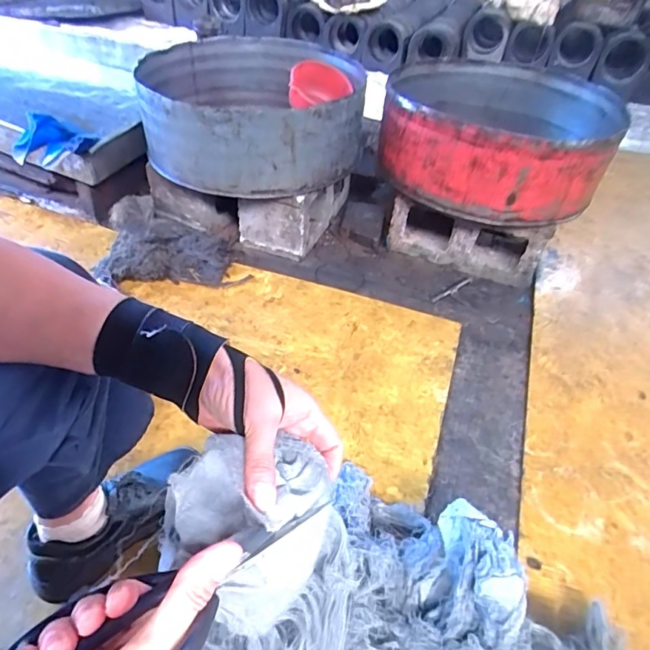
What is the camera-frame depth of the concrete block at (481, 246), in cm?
117.3
